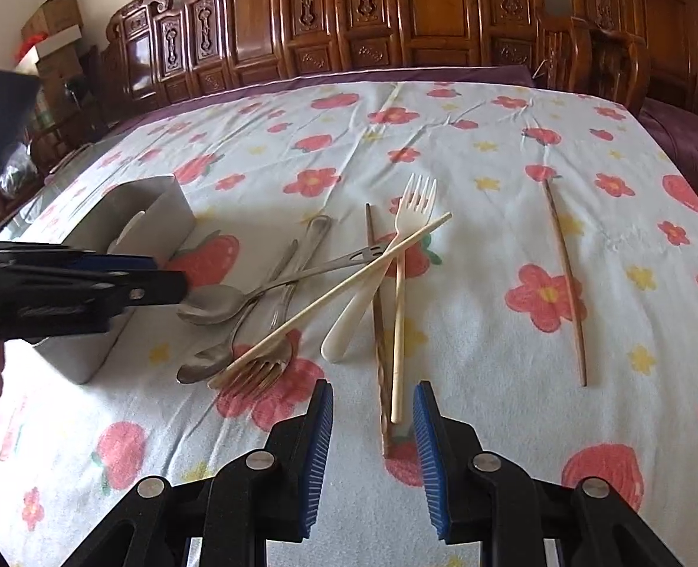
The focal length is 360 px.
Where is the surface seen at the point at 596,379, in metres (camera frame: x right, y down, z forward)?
(0.136, 0.052, 0.162)

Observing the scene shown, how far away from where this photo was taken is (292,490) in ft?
0.23

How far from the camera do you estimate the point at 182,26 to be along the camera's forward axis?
3.925 feet

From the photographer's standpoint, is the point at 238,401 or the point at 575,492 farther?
the point at 238,401

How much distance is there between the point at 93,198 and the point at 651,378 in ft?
2.40

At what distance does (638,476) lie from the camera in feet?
0.39

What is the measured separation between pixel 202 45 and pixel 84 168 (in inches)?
36.47

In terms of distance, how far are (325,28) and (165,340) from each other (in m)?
1.26

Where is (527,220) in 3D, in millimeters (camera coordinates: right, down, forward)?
(141, -52, 261)

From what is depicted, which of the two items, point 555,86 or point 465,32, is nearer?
point 555,86

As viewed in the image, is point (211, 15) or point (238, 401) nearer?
point (238, 401)

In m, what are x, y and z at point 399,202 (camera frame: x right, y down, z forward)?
(0.042, -0.068, 0.298)

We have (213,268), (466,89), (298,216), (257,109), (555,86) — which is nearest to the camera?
(213,268)

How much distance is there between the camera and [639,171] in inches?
11.55

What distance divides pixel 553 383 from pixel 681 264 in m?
0.17

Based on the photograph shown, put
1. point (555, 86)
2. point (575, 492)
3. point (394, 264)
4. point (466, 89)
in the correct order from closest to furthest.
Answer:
point (575, 492) → point (394, 264) → point (466, 89) → point (555, 86)

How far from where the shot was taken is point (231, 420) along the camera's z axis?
0.617 ft

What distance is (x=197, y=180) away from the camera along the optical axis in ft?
1.37

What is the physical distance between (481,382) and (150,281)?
0.18m

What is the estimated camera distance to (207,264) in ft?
0.96

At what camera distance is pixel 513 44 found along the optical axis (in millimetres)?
896

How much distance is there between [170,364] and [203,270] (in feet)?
0.30

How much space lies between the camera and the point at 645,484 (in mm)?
114
